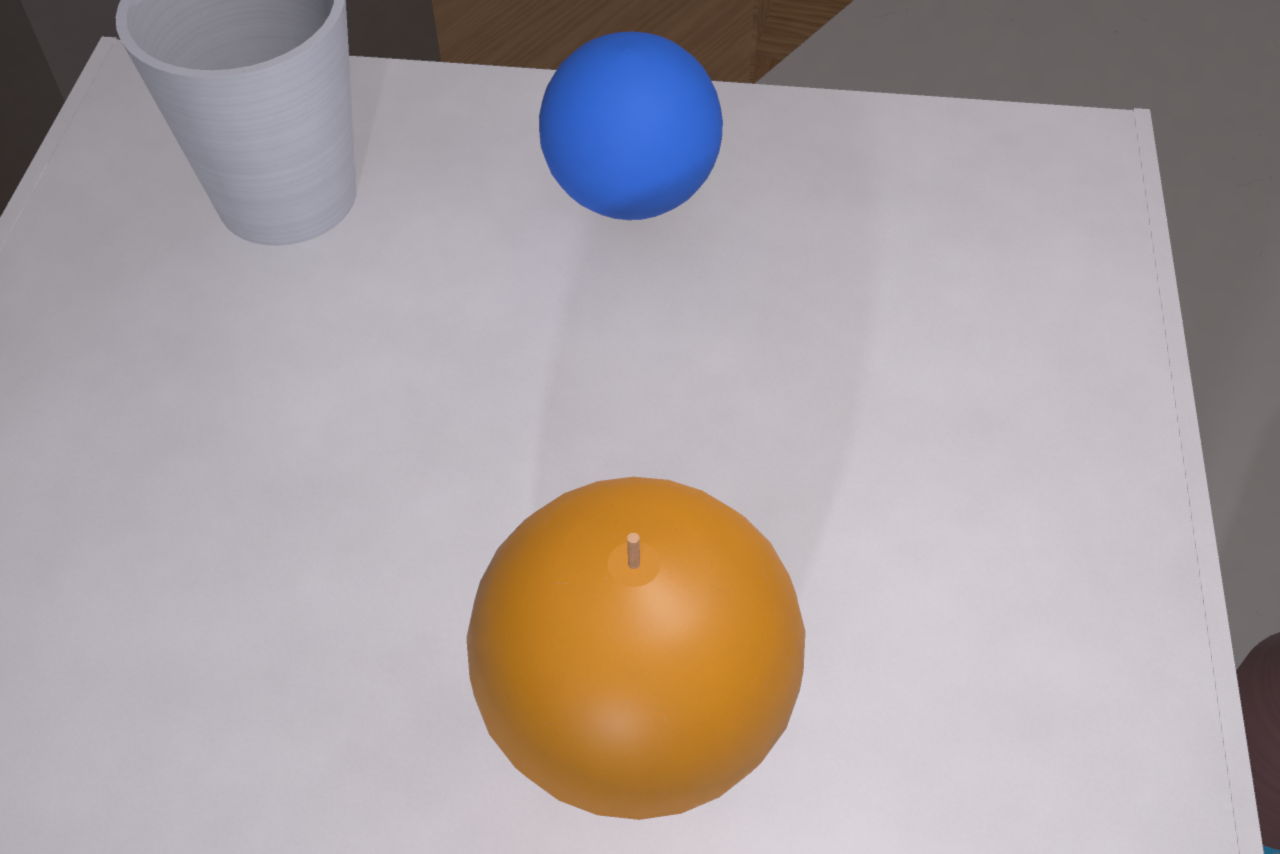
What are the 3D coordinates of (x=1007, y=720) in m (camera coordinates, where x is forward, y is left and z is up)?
(0.343, -0.091, -0.073)

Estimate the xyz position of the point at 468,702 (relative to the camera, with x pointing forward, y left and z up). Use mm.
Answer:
(348, 43, -69)

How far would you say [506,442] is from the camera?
0.396 meters

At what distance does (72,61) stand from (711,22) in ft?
4.753

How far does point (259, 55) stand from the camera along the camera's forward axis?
442 mm

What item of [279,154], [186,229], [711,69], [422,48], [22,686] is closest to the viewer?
[22,686]

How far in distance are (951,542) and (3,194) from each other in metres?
1.878

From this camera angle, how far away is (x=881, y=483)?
1.267ft

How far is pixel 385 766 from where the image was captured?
33.8 centimetres

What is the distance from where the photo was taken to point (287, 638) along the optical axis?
359 millimetres

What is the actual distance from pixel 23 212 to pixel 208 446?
125 millimetres

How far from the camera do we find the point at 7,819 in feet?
1.084

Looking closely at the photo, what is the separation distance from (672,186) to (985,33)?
3.435 feet

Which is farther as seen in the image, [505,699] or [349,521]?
[349,521]

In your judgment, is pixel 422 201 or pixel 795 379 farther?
pixel 422 201

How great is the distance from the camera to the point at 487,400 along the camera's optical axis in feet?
1.330

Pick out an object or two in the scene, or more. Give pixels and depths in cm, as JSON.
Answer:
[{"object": "cup", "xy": [257, 114], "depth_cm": 39.3}]

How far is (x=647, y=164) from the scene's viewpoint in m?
0.410
